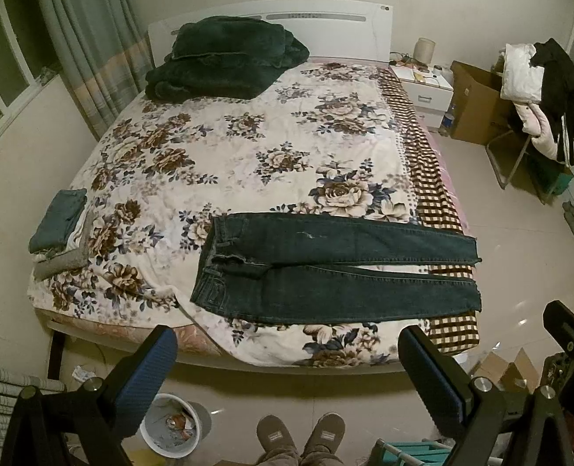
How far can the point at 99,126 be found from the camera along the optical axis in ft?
4.293

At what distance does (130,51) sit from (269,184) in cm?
165.5

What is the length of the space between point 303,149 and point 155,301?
754mm

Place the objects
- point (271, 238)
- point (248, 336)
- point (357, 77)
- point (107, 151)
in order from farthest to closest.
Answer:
point (357, 77)
point (107, 151)
point (271, 238)
point (248, 336)

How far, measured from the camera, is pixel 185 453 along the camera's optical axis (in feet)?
2.256

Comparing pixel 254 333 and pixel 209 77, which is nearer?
pixel 254 333

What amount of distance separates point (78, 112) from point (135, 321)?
1.390m

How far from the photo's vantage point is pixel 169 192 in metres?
0.919

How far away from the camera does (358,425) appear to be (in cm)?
84.1

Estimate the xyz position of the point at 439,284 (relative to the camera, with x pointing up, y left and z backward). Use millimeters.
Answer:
(-147, -449, -684)

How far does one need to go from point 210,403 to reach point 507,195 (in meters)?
2.253

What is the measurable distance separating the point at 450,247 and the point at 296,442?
0.919 m

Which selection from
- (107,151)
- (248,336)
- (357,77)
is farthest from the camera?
(357,77)

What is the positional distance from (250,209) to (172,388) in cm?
83.6

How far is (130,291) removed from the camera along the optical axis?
28.70 inches

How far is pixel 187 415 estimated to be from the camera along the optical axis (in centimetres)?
81.2

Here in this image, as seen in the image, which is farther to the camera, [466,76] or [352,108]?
[466,76]

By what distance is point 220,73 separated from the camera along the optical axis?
1207 mm

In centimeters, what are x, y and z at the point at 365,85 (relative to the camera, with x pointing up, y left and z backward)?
(83.6, -43.8, -129.9)

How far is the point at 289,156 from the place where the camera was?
983mm

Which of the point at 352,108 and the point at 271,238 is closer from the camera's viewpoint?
the point at 271,238

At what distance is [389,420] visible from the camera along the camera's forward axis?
842 millimetres

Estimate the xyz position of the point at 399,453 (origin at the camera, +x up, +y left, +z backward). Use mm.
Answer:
(-707, -368, -588)
